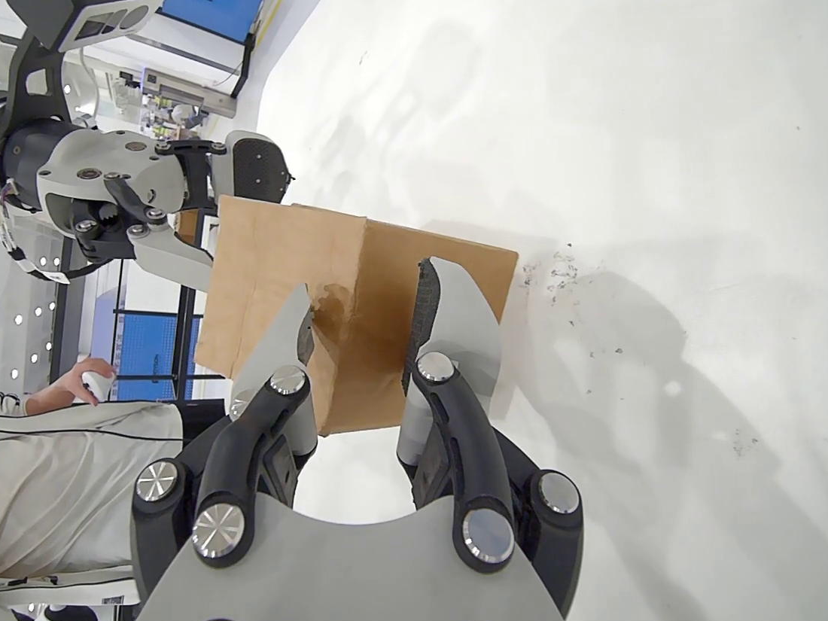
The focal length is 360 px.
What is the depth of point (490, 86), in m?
0.19
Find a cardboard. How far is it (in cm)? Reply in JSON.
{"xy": [262, 274], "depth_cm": 15.4}
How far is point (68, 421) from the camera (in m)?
0.74
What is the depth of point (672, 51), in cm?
11.2
